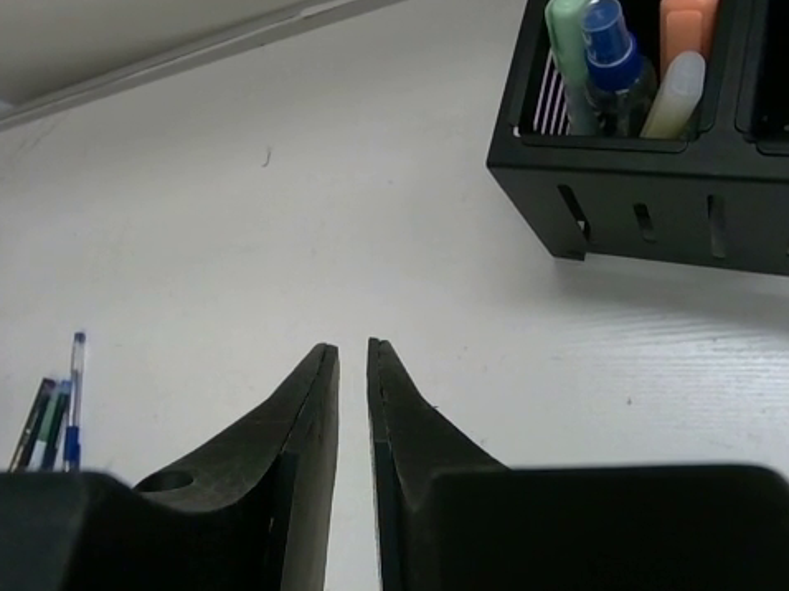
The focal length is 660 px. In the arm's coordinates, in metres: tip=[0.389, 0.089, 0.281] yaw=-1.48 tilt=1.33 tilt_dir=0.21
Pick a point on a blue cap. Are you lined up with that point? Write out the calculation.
Blue cap: at (613, 60)
Where the gripper would land if lowered straight down: (587, 475)
Gap right in the picture: about 0.062 m
Gap up in the picture: about 0.149 m
Picture right, in the arm's axes = (cos(yaw), sin(yaw)) = (cos(-1.48), sin(-1.48)) = (0.091, -0.996)
Picture up, in the arm's axes = (-sin(yaw), cos(yaw)) = (0.996, 0.091)
Move = gap right * picture right + gap up * picture up = 0.062 * (0.091, -0.996) + 0.149 * (0.996, 0.091) = (0.154, -0.048) m
New position = tip + move = (0.389, 0.089) + (0.154, -0.048) = (0.543, 0.041) m
Distance to move = sqrt(0.154^2 + (-0.048)^2) = 0.161 m
Lined up (within 0.02 m)? 0.161 >= 0.02, so no
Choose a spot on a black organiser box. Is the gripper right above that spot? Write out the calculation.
Black organiser box: at (781, 184)
Where the gripper would land if lowered straight down: (587, 475)
Gap right in the picture: about 0.109 m
Gap up in the picture: about 0.079 m
Picture right, in the arm's axes = (cos(yaw), sin(yaw)) = (cos(-1.48), sin(-1.48)) = (0.091, -0.996)
Picture up, in the arm's axes = (-sin(yaw), cos(yaw)) = (0.996, 0.091)
Move = gap right * picture right + gap up * picture up = 0.109 * (0.091, -0.996) + 0.079 * (0.996, 0.091) = (0.089, -0.101) m
New position = tip + move = (0.389, 0.089) + (0.089, -0.101) = (0.478, -0.012) m
Distance to move = sqrt(0.089^2 + (-0.101)^2) = 0.135 m
Lined up (within 0.02 m)? 0.135 >= 0.02, so no
